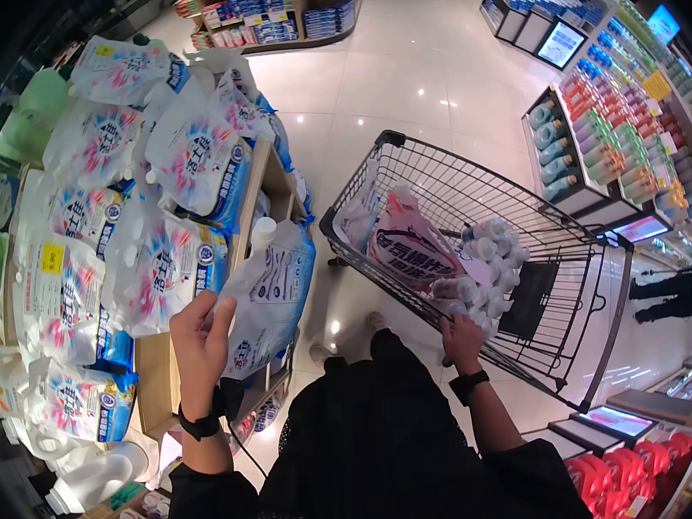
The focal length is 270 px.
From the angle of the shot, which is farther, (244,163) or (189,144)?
(244,163)

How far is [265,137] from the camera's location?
0.698 m

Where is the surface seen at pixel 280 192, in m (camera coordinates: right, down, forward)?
(-0.257, -0.261, 0.992)

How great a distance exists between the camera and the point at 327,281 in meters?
1.382

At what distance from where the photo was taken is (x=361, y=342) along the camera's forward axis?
4.241 feet

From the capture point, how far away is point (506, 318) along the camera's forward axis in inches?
29.62

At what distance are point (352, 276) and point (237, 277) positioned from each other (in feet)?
3.658

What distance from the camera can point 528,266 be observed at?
0.761 metres

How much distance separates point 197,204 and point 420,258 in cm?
56.8

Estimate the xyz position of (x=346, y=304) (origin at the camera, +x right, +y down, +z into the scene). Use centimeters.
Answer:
(0.4, 23.8, 139.1)

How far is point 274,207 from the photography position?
1014 mm

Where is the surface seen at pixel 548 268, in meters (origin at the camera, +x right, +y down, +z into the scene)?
(0.648, 0.023, 0.674)

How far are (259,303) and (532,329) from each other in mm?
720

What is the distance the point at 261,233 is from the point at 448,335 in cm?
43.0

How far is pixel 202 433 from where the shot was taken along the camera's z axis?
0.743 ft

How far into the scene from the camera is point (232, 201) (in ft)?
1.890

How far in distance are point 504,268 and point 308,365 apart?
1043 millimetres

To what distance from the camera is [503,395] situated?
1.336 metres

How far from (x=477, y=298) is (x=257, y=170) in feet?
2.424
